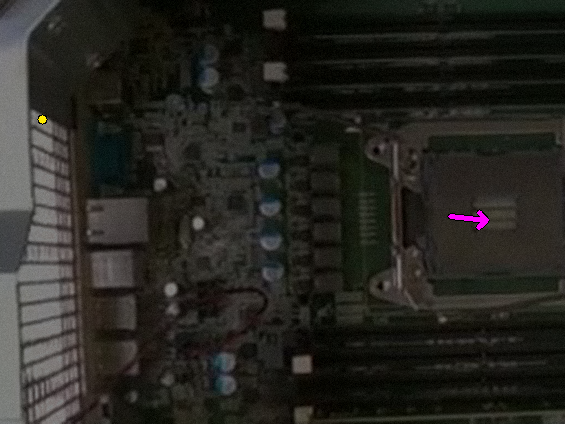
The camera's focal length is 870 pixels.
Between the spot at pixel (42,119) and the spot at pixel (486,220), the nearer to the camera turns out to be the spot at pixel (42,119).
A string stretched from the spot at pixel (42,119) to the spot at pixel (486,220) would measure 7.0 inches.
